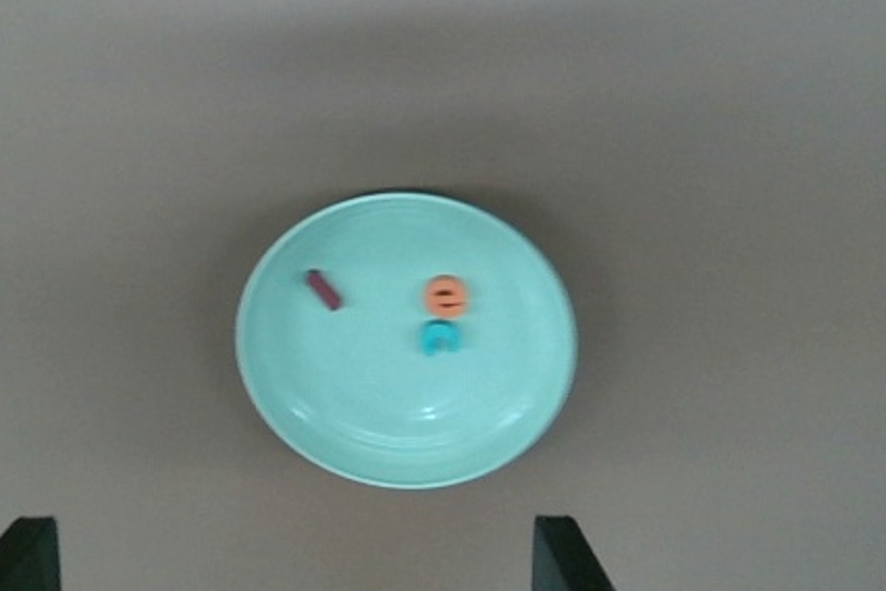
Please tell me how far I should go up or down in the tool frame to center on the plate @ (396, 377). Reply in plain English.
The up/down offset of the plate @ (396, 377) from the tool axis, in the end effector's frame, is 0.060 m down.
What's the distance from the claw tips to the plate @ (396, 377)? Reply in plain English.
The Euclidean distance from the gripper fingertips to the plate is 0.343 m.
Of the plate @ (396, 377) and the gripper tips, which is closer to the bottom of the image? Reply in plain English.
The gripper tips are closer to the bottom edge than the plate @ (396, 377).
